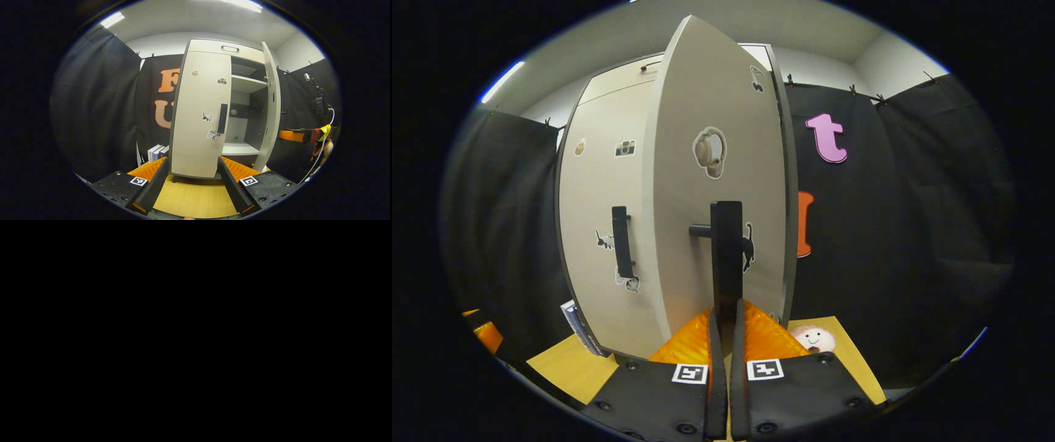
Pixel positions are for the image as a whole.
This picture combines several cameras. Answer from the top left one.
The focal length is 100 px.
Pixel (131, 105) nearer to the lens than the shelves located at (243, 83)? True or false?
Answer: false
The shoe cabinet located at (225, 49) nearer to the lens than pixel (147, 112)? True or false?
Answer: true
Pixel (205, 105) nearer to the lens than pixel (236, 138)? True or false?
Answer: true
